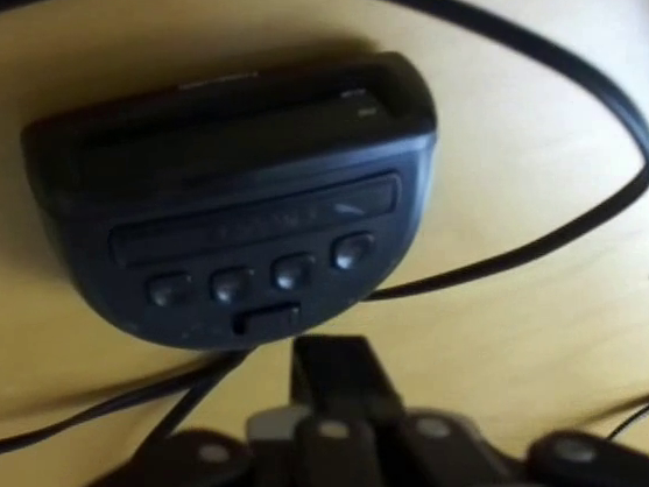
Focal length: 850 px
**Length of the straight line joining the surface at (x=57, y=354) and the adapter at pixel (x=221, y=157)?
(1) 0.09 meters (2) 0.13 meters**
(1) 0.09 meters

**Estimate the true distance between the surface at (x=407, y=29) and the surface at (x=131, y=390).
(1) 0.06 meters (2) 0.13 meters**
(2) 0.13 meters

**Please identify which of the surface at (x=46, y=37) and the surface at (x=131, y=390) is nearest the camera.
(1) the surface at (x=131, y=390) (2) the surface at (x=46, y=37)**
(2) the surface at (x=46, y=37)

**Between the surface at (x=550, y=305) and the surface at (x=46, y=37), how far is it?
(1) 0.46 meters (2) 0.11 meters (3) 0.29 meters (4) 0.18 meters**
(4) 0.18 meters

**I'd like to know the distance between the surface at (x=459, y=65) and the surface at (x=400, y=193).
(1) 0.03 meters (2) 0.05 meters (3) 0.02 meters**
(2) 0.05 meters

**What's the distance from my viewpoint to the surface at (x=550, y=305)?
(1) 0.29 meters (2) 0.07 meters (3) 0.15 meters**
(1) 0.29 meters

